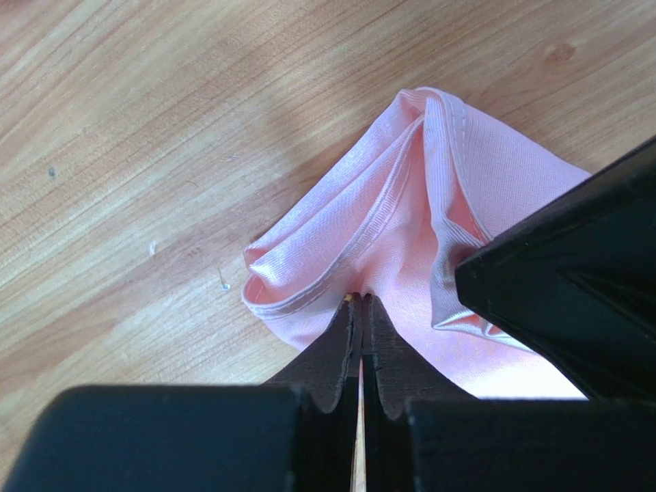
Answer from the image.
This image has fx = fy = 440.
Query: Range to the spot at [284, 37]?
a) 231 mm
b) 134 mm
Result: b
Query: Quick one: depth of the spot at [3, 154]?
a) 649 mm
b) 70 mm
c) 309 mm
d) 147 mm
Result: d
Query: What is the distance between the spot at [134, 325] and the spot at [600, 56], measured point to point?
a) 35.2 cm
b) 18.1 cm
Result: b
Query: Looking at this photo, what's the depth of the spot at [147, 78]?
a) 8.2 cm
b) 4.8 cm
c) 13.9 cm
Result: c
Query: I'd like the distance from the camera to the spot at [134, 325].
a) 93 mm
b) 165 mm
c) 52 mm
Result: b
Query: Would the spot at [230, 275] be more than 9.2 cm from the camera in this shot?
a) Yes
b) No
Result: a
